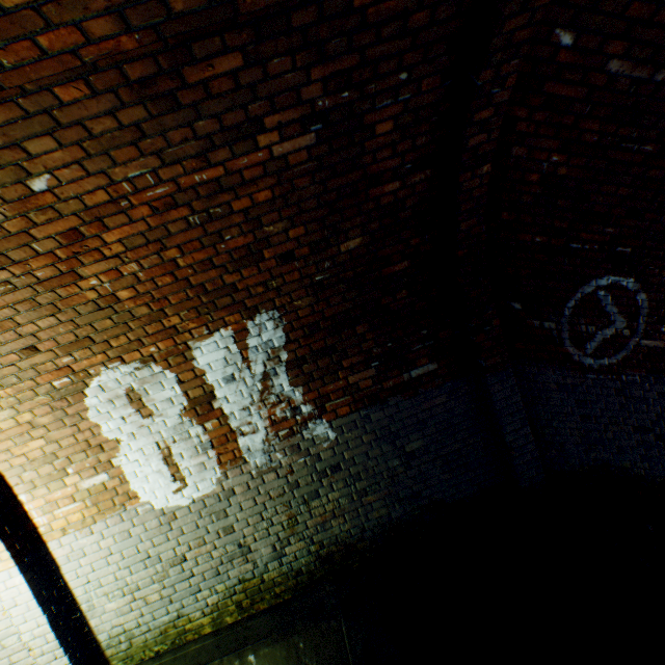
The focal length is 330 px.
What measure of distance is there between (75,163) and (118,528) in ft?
10.9

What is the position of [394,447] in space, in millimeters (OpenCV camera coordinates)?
(656, 1217, 3525)

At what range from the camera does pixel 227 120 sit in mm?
1873

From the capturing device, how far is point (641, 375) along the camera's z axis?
3.72 m

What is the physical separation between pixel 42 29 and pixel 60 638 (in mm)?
4717

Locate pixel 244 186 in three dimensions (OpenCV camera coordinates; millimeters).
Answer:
(-600, -997, 2271)

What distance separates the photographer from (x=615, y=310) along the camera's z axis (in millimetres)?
3555

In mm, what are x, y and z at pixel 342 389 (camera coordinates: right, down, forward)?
(101, 577, 3389)

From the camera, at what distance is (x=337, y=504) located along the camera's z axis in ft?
11.6

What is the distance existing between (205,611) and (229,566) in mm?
544

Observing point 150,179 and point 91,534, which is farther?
point 91,534

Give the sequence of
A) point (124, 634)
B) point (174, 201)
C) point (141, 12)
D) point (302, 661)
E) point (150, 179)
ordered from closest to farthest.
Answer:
point (141, 12)
point (150, 179)
point (174, 201)
point (302, 661)
point (124, 634)

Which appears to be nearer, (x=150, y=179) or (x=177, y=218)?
(x=150, y=179)

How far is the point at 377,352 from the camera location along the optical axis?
3.37m

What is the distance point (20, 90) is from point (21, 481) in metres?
3.39

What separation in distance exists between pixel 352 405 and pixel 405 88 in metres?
2.66

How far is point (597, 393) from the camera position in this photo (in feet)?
12.1

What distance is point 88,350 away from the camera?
280 cm

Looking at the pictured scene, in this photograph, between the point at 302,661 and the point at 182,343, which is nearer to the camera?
the point at 182,343

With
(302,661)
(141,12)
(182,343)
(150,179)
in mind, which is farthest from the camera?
(302,661)

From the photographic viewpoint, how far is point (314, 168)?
2342 mm

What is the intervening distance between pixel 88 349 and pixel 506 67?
3.62 m

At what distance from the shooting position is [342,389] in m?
3.39
